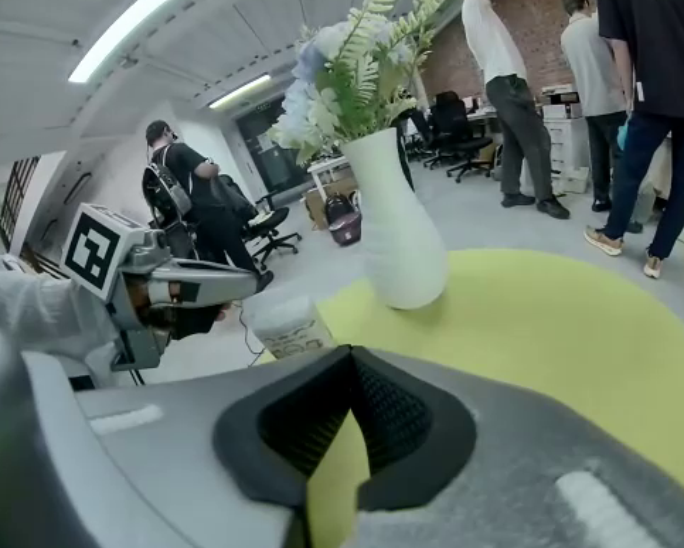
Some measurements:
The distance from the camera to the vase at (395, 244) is 209 mm.
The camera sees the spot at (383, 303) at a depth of 284 mm.
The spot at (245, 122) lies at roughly 3959 mm from the camera.
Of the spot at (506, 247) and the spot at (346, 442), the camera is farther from the spot at (506, 247).
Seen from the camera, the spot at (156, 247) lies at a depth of 192 mm.
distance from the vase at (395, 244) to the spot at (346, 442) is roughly 188 mm
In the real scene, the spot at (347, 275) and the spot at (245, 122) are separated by 4734 mm, point to point.
